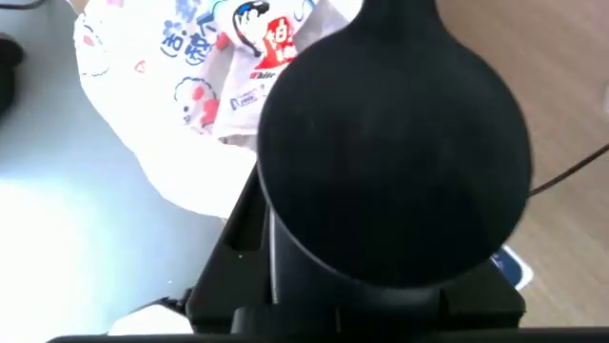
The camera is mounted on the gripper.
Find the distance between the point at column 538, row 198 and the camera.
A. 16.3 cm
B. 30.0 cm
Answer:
B
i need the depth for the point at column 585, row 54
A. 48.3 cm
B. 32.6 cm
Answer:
B
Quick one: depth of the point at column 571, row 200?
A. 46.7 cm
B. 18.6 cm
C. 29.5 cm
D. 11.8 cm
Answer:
C
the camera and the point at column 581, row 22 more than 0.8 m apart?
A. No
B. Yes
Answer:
A
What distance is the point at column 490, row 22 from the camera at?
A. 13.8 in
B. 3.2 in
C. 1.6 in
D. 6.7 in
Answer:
A
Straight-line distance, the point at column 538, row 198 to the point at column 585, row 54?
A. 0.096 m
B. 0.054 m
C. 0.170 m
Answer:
C
